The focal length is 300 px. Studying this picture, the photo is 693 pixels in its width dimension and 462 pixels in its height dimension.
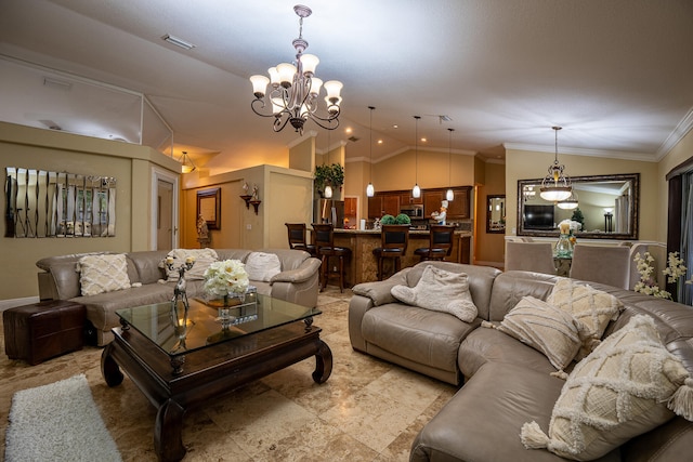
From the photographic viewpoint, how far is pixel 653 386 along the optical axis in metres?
0.92

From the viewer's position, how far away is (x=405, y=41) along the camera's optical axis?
9.45 ft

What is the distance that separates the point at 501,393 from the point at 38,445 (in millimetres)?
2400

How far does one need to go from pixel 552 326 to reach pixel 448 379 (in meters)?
0.79

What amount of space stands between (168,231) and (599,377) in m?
6.87

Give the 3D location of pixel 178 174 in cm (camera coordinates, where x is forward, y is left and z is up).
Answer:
(621, 344, 115)

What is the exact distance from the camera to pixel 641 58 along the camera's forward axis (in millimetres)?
2531

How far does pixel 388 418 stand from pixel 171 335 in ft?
4.77

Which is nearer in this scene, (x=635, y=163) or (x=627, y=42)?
(x=627, y=42)

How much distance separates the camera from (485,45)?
8.95ft

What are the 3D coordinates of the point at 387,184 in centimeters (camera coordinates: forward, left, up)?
(945, -126, 145)

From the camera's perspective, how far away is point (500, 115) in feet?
14.9

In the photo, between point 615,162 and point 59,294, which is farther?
point 615,162

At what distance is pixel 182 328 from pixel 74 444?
736mm

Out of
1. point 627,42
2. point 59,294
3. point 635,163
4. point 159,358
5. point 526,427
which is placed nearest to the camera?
point 526,427

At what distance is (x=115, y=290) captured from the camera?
3.27 meters

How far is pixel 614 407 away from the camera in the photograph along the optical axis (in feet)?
3.20

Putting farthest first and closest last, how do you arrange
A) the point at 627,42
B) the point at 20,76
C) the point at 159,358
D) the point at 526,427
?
the point at 20,76
the point at 627,42
the point at 159,358
the point at 526,427

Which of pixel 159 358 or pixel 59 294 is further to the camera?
pixel 59 294

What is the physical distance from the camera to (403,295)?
9.22ft

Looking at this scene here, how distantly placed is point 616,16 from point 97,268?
16.4ft

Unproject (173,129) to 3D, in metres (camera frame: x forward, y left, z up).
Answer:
(6.41, 3.63, 2.14)

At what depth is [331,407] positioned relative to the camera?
2.03 meters
